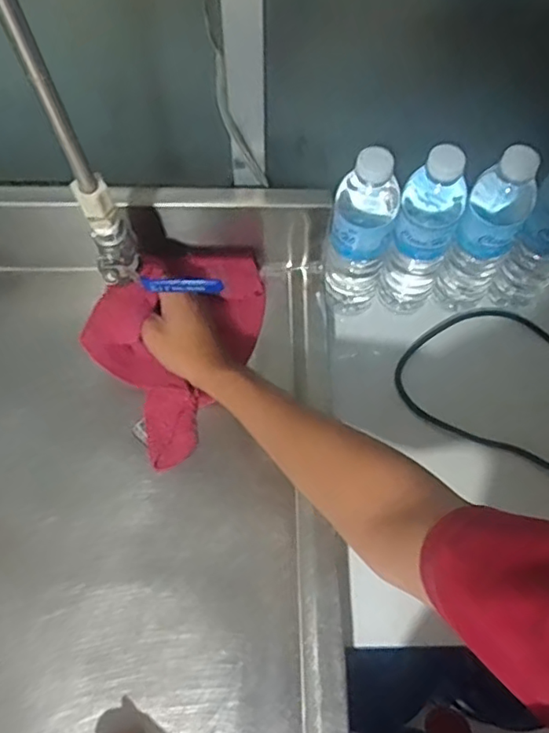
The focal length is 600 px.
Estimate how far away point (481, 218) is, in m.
0.58
